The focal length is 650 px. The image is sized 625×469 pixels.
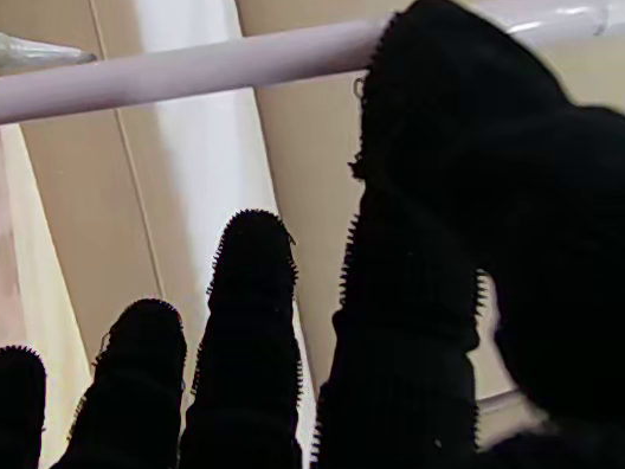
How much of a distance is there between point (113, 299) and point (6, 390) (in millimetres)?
253

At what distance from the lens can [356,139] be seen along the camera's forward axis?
13.18 inches

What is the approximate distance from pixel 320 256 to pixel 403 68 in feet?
0.885

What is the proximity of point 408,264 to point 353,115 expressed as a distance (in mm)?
223

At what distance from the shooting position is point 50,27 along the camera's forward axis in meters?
0.312

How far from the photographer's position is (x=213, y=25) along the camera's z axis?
0.324 meters

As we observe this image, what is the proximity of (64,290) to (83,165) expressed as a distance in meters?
0.092

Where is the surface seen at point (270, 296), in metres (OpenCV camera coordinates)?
(-0.009, 0.012, 0.127)

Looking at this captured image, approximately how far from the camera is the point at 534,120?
7.0 centimetres

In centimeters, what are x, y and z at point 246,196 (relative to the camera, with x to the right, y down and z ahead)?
(-3.5, -2.1, 34.0)

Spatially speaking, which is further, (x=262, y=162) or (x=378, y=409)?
(x=262, y=162)

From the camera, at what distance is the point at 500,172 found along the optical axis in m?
0.068

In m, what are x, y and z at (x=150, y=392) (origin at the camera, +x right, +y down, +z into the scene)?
(-0.030, 0.029, 0.120)

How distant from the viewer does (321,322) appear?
0.357 m

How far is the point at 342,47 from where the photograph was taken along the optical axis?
10.6 centimetres

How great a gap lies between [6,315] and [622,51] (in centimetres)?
35.0

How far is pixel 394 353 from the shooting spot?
11.3 centimetres

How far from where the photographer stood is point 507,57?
0.078 meters

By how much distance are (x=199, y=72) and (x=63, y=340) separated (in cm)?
32.6
